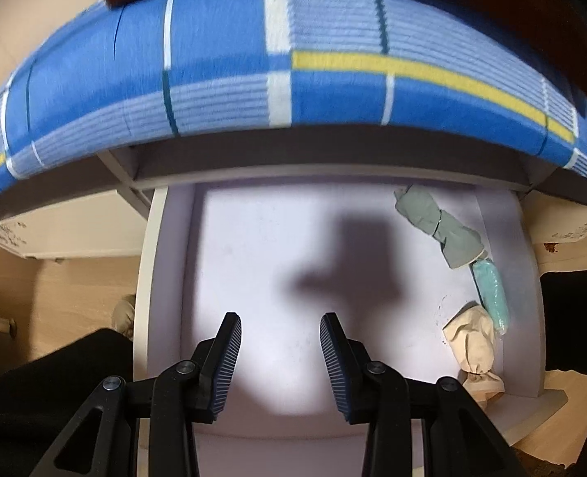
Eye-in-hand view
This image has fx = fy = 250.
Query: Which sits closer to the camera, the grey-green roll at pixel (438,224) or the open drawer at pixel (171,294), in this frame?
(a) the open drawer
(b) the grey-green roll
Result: (a) the open drawer
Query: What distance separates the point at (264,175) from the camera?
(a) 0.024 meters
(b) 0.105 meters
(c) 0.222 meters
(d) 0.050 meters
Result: (c) 0.222 meters
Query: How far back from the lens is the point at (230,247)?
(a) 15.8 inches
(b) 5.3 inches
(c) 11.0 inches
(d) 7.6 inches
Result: (c) 11.0 inches
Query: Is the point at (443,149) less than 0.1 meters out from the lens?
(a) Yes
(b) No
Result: (b) No
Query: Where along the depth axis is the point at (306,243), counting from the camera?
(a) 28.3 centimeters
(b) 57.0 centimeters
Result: (a) 28.3 centimeters
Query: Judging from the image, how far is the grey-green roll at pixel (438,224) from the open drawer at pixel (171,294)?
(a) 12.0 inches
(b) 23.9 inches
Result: (a) 12.0 inches
